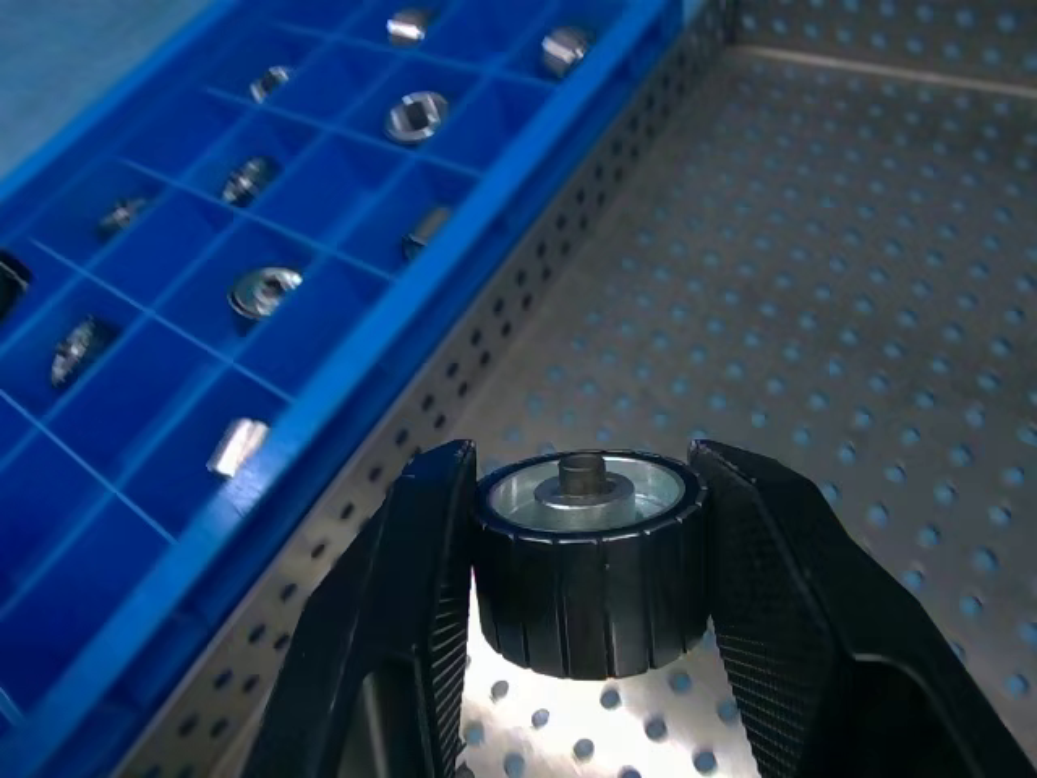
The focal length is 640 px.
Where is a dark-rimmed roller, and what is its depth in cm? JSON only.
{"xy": [587, 559], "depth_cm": 7.6}
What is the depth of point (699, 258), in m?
0.30
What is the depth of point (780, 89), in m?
0.34
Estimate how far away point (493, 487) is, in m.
0.10
